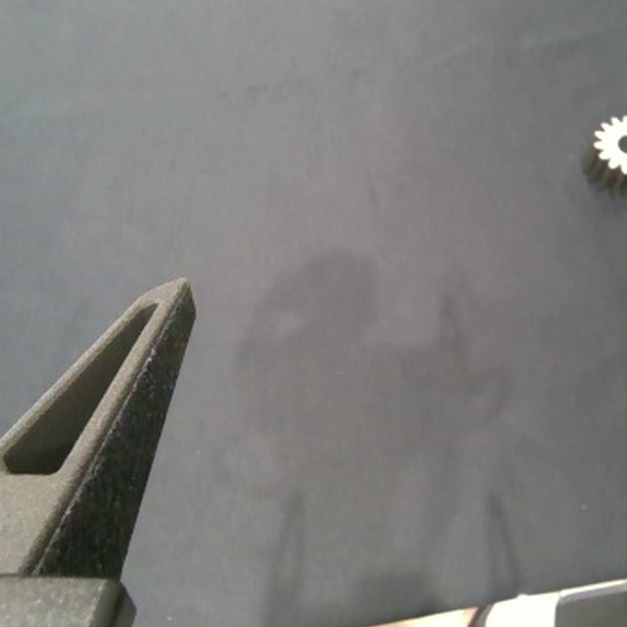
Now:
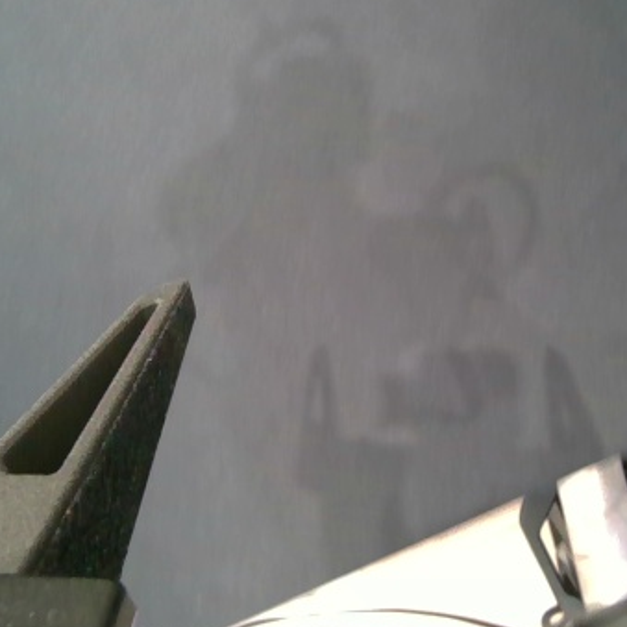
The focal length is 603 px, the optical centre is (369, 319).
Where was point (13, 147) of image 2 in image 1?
[160, 220]
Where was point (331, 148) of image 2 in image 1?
[394, 289]
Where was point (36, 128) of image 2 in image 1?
[182, 213]
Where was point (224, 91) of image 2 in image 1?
[328, 229]
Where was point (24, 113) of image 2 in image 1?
[178, 201]
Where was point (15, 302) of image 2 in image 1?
hidden
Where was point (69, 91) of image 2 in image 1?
[216, 196]
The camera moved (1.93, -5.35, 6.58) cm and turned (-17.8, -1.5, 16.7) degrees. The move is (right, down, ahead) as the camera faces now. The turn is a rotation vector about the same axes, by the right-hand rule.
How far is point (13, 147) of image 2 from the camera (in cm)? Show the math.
In image 1: (160, 220)
Lens distortion: small
Without the rotation = (160, 220) rotated by (17.8, 1.5, -16.7) degrees = (110, 86)
Parallax in x = 110 − 13 = 97 px
Pixels from centre = 110 − 369 = -259 px
Depth = (focal length × move right − pixels from centre × move ahead) ÷ parallax = (603 × 1.93 − (-259) × 6.58) ÷ 97 = (1163.79 − (-1704.22)) ÷ 97 = 2868.01 ÷ 97 = 29.6 cm
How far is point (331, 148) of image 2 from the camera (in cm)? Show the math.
In image 1: (394, 289)
Lens distortion: small
Without the rotation = (394, 289) rotated by (17.8, 1.5, -16.7) degrees = (373, 85)
Parallax in y = 85 − 148 = -63 px
Pixels from centre = 85 − 319 = -234 px
Depth = (focal length × move down − pixels from centre × move ahead) ÷ parallax = (603 × (-5.35) − (-234) × 6.58) ÷ (-63) = (-3226.05 − (-1539.72)) ÷ (-63) = -1686.33 ÷ (-63) = 26.8 cm
